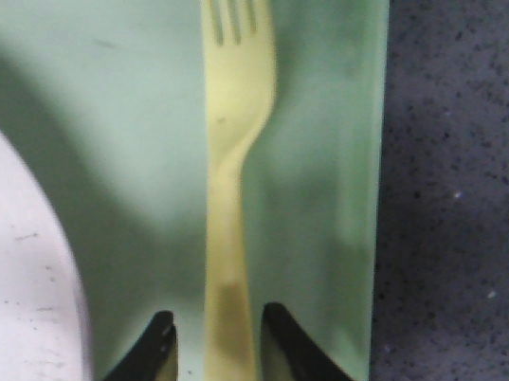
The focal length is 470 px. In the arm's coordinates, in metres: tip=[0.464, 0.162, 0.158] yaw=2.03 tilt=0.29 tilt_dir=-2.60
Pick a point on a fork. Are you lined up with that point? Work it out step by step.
Fork: pixel (237, 26)
Going straight down, the gripper lands at: (230, 318)
Gap right in the picture ≈ 0.005 m
Gap up in the picture ≈ 0.088 m
Picture right, in the arm's axes = (cos(yaw), sin(yaw)) = (cos(2.03), sin(2.03)) = (-0.443, 0.896)
Picture up, in the arm's axes = (-sin(yaw), cos(yaw)) = (-0.896, -0.443)
Move = gap right × picture right + gap up × picture up = 0.005 × (-0.443, 0.896) + 0.088 × (-0.896, -0.443) = (-0.081, -0.035) m
New position = tip + move = (0.464, 0.162) + (-0.081, -0.035) = (0.383, 0.127) m
Length of the move = √((-0.081)² + (-0.035)²) = 0.088 m
Lined up (within 0.02 m)? 0.088 ≥ 0.02, so no
